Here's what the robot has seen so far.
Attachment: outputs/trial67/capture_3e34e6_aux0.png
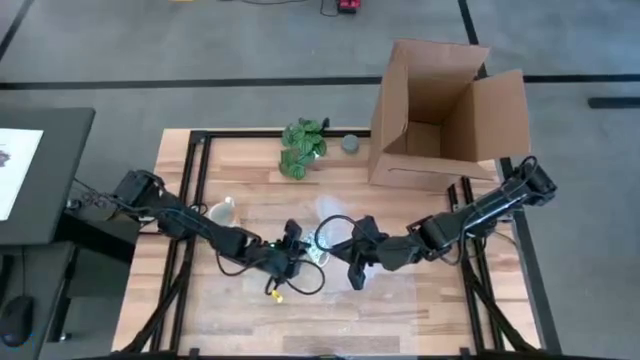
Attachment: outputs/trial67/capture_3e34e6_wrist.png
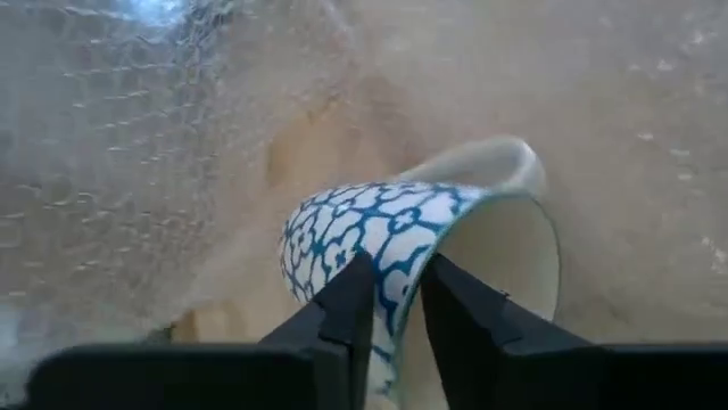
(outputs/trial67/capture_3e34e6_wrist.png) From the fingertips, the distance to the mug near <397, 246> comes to 2.0 centimetres.
